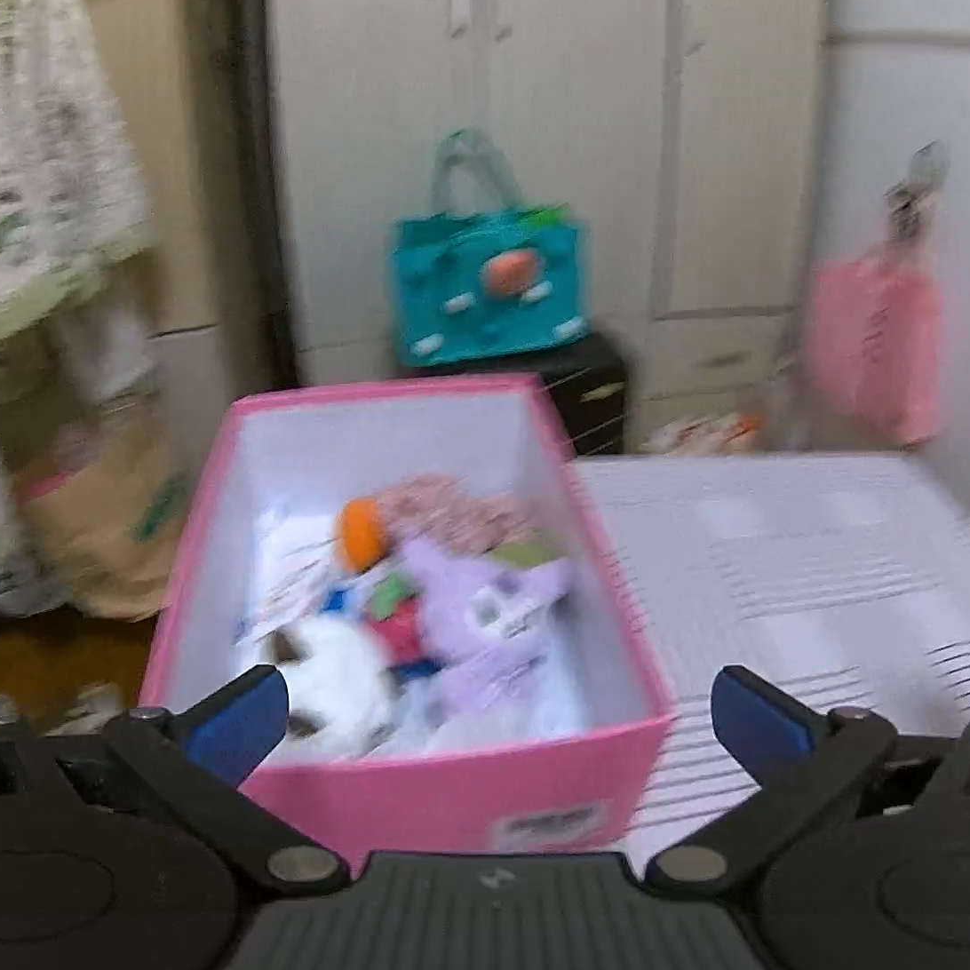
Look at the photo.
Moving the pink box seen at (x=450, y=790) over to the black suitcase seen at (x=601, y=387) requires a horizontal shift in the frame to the right.
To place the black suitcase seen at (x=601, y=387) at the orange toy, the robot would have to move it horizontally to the left in the image.
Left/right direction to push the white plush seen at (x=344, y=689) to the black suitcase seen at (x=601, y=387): right.
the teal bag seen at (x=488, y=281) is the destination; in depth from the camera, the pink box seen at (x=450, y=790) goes farther
